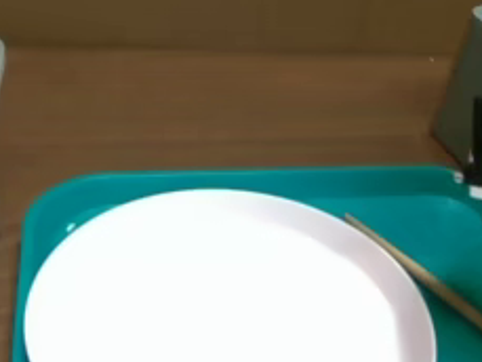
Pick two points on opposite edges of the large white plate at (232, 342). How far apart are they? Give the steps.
Actual size ~ 18.4 cm
Edges: (26, 343), (434, 343)
Size in the image = 434 - 26 = 408 px
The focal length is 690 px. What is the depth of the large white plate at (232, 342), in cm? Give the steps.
Depth = focal length * actual size / size in the image = 690 * 18.4 / 408 = 31.1 cm
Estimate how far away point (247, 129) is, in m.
0.516
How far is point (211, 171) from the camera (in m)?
0.421
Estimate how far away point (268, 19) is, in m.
0.636
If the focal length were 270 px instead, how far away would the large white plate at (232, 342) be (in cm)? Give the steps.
Depth = focal length * actual size / size in the image = 270 * 18.4 / 408 = 12.2 cm
